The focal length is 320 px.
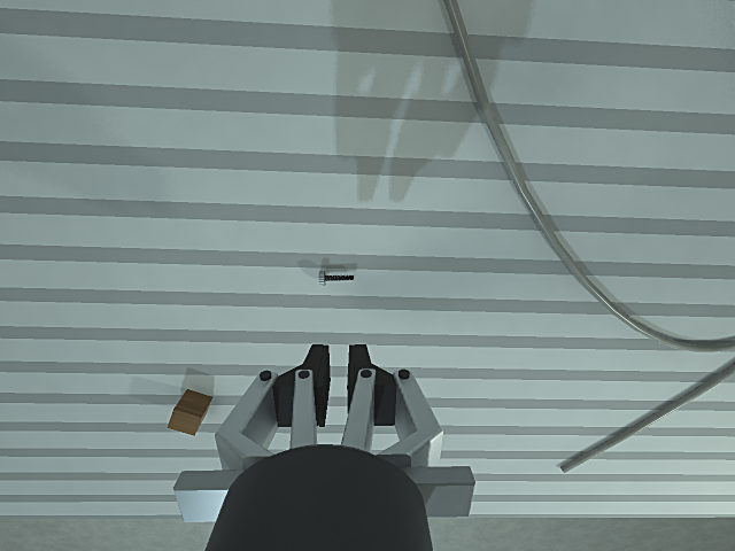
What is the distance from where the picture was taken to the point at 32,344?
8.86 inches

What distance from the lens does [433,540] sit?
1.594 m

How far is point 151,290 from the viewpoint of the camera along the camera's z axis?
211mm

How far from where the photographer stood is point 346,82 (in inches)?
6.57

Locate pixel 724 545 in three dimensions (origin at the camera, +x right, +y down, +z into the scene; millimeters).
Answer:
(1857, 1408, 1678)

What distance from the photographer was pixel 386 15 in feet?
0.512

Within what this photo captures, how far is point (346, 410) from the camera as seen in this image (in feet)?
0.841

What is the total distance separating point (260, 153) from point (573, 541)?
2.302 metres

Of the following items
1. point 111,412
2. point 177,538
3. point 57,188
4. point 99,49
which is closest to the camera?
point 99,49

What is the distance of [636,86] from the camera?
0.171 metres

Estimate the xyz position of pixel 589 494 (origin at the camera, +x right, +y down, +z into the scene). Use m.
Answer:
(0.211, 0.208, 0.306)

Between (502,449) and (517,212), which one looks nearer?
(517,212)

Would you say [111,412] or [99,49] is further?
[111,412]

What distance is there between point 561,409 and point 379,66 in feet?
0.920

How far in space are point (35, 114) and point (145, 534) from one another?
2.069m

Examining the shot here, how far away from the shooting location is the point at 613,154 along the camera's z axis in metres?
0.184

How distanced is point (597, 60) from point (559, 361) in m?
0.193
